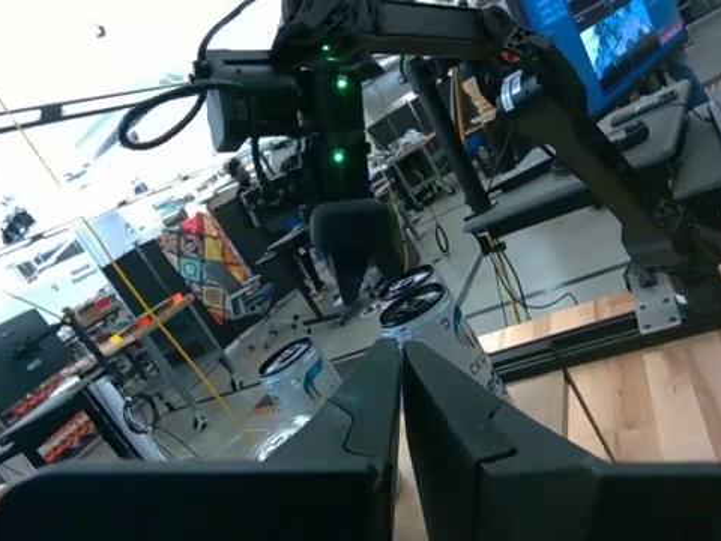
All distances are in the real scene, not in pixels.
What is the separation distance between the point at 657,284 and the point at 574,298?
2131 millimetres

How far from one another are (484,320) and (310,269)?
2088 millimetres

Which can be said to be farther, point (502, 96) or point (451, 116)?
point (451, 116)

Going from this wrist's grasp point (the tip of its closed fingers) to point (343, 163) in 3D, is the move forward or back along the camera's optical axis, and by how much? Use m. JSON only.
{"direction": "forward", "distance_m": 0.295}

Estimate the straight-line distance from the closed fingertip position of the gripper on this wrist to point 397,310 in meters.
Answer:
0.237

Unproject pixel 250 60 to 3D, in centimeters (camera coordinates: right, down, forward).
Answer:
(-8.7, -16.4, 37.9)

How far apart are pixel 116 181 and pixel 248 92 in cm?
492.2

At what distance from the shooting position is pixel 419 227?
541.6 centimetres

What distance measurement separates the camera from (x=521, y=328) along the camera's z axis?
85.9cm

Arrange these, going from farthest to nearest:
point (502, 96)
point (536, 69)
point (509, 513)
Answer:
1. point (502, 96)
2. point (536, 69)
3. point (509, 513)

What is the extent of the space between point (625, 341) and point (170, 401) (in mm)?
3873

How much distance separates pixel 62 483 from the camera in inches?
1.34

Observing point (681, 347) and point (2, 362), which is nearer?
point (681, 347)

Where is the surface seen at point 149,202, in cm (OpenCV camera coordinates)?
(-208.4, -67.4, 476.8)

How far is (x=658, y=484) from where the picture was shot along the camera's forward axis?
0.114 ft

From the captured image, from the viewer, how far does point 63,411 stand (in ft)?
9.375

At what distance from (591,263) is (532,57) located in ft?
9.124

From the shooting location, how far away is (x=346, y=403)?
0.073 metres

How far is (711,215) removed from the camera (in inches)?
33.37

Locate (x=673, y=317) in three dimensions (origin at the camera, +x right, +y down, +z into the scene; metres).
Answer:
(0.411, 0.062, 0.638)

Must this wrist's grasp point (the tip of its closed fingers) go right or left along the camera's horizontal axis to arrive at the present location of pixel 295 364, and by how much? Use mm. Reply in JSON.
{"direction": "left", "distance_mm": 61}

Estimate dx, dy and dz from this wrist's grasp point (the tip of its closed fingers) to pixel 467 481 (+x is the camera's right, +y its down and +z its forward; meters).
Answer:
(0.005, 0.007, -0.047)

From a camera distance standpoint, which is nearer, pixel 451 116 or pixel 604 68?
pixel 604 68

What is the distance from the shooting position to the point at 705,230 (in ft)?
1.951

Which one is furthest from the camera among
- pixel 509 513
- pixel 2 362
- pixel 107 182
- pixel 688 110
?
pixel 107 182

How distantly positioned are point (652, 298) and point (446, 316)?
0.527 metres

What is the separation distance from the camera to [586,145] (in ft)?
1.737
